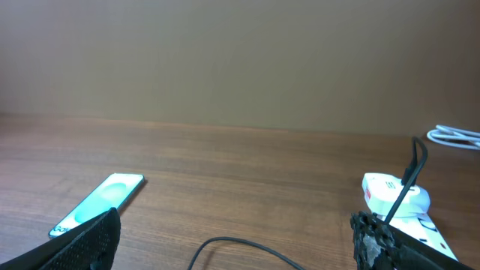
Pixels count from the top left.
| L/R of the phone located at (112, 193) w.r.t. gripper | Left |
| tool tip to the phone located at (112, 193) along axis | 25 centimeters |
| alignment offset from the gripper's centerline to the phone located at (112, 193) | 21 centimeters left, 18 centimeters down |
